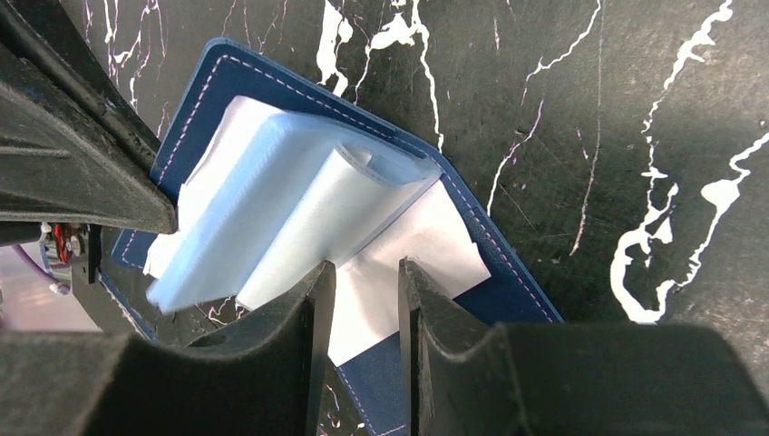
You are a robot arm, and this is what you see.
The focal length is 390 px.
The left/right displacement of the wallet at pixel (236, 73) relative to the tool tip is 2.9 centimeters left.
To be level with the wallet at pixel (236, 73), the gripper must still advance 0.8 centimeters.
